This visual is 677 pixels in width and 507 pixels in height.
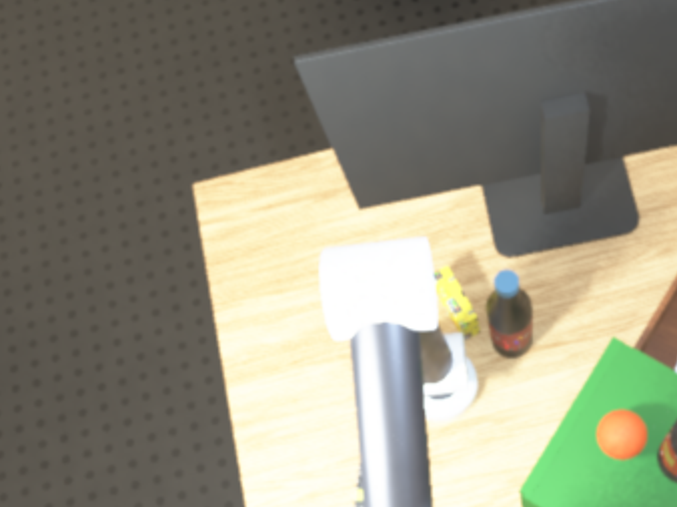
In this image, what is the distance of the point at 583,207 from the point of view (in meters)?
1.33

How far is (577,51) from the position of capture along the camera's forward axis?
1023 millimetres

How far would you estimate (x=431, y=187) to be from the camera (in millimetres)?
1275

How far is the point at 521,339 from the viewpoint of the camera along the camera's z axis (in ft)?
3.94

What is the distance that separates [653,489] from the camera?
3.271 ft

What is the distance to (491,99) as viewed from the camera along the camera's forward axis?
3.584ft

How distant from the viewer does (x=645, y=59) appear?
3.446 feet

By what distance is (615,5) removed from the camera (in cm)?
95.6

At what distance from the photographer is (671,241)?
129.1cm
